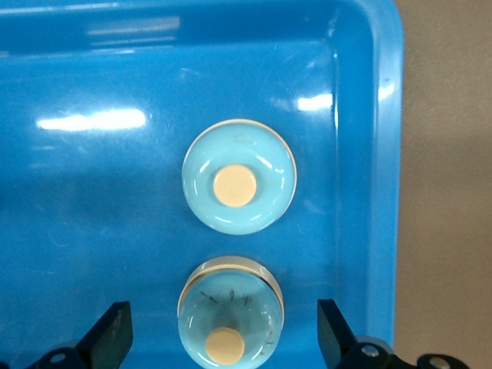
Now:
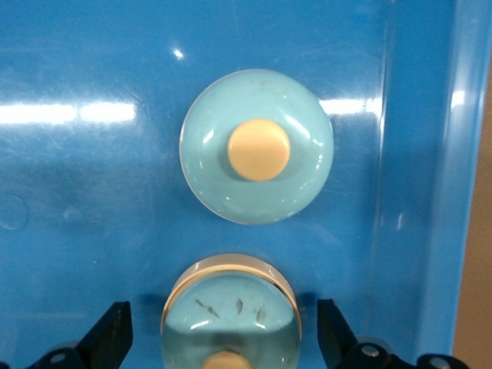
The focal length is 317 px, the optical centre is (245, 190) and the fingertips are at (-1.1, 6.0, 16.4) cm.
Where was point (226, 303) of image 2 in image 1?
[222, 293]
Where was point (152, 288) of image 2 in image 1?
[170, 284]
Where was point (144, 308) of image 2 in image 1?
[164, 299]
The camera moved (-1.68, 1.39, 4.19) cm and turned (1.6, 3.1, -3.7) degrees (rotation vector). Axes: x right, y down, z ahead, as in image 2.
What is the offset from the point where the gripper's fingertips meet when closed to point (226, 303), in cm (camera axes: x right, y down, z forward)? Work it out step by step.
Same point in image 1: (222, 293)
Lens distortion: small
Without the rotation = (222, 293) rotated by (-1.6, -3.1, 3.7) degrees = (197, 301)
Shift in x = 197 - 226 = -29 px
Pixels from centre = 197 - 245 = -48 px
Depth = (focal length * move right - pixels from centre * move ahead) / shift = (317 * (-1.68) - (-48) * 4.19) / (-29) = (-532.56 - (-201.12)) / (-29) = -331.44 / (-29) = 11.4 cm
Right of the camera = (x - centre x) * depth / focal length = (226 - 245) * 11.4 / 317 = -0.7 cm
Down from the camera = (y - centre y) * depth / focal length = (303 - 190) * 11.4 / 317 = 4.1 cm
Offset = (right, down, depth) - fingertips = (-0.7, 4.1, 11.4) - (-1.1, 6.0, 16.4) = (0.4, -1.9, -5.0) cm
Is that point where the fingertips would close? no
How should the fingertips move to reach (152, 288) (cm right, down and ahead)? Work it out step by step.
Same point in image 1: (170, 284)
Lens distortion: small
Without the rotation = (170, 284) rotated by (-1.6, -3.1, 3.7) degrees = (145, 289)
Shift in x = 145 - 152 = -7 px, too small to triangulate
Depth by eye ~ 15.3 cm
Right of the camera = (x - centre x) * depth / focal length = (152 - 245) * 15.3 / 317 = -4.5 cm
Down from the camera = (y - centre y) * depth / focal length = (288 - 190) * 15.3 / 317 = 4.7 cm
Offset = (right, down, depth) - fingertips = (-4.5, 4.7, 15.3) - (-1.1, 6.0, 16.4) = (-3.4, -1.3, -1.1) cm
Is that point where the fingertips would close? maybe
